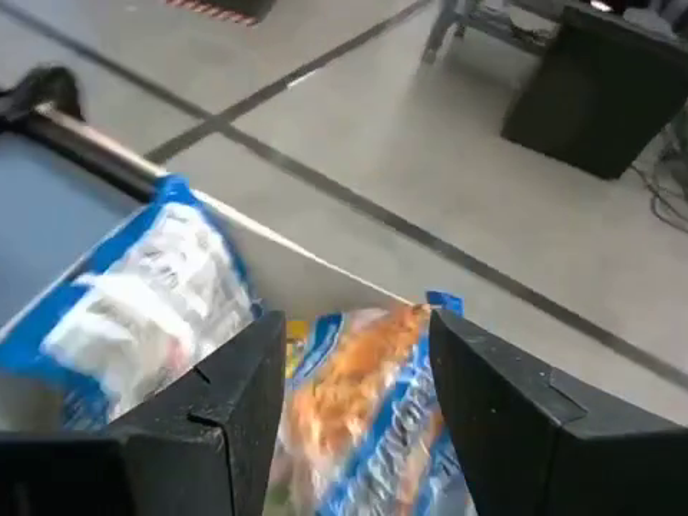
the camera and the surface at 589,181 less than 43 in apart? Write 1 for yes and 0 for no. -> 0
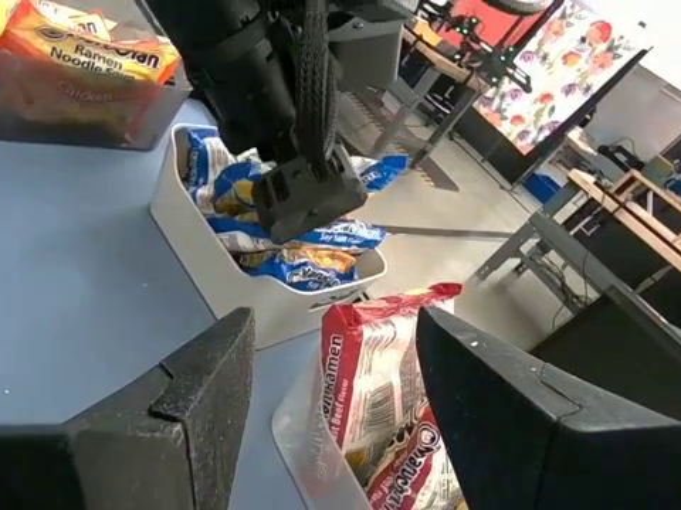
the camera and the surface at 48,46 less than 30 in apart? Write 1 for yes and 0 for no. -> 1
